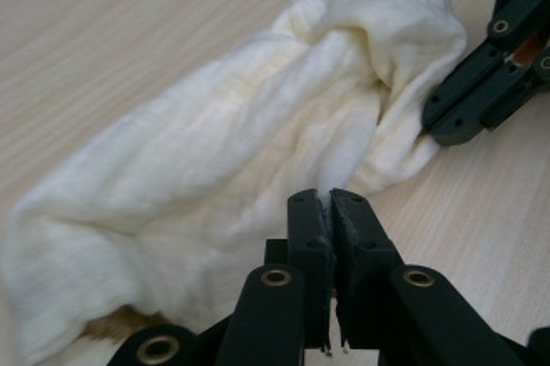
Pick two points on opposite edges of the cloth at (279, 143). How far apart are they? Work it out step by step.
Physical size ~ 18.1 cm
Edges: (15, 325), (459, 21)
Size in pixels = sqrt((459 - 15)**2 + (325 - 21)**2) = 538 px
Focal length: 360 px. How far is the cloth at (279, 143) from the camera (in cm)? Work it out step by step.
Depth = focal length * physical size / size in pixels = 360 * 18.1 / 538 = 12.1 cm
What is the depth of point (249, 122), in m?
0.130
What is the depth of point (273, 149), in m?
0.137
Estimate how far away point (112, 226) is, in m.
0.116
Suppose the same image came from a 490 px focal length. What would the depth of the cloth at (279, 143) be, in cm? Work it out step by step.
Depth = focal length * physical size / size in pixels = 490 * 18.1 / 538 = 16.5 cm
